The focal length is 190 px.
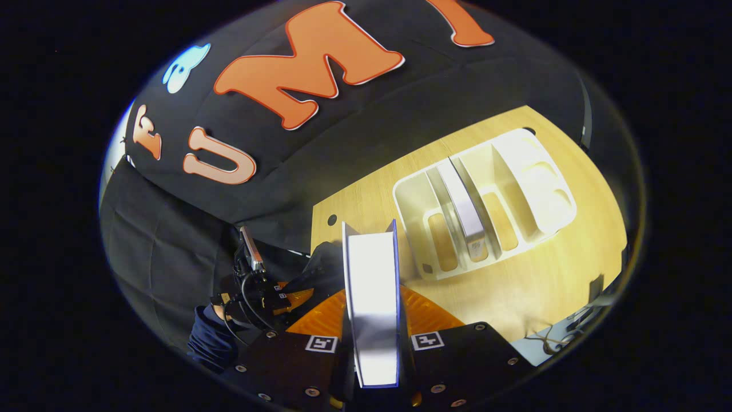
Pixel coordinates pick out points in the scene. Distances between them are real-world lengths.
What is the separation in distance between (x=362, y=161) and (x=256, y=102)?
43.0cm

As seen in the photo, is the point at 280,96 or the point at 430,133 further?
the point at 430,133

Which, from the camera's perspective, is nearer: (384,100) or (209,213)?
(384,100)

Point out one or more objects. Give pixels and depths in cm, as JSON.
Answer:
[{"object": "bookshelf", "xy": [514, 172], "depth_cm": 25.8}]

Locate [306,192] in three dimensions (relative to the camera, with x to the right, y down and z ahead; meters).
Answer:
(-0.268, -0.092, 0.772)

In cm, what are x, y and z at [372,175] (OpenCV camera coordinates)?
(1.9, -16.2, 73.4)

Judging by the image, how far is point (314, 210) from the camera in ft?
2.893

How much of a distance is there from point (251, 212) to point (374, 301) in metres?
0.922

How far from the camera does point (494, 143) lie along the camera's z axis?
11.38 inches

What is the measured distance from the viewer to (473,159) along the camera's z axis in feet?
1.099

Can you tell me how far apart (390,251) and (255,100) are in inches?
18.43

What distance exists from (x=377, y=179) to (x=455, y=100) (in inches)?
17.36

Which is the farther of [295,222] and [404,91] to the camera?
[295,222]

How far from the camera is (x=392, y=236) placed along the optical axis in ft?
0.367

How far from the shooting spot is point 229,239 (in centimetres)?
77.8

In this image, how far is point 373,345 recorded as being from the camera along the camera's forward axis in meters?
0.090

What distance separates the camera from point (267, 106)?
0.326 m

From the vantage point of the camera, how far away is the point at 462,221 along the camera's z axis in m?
0.241
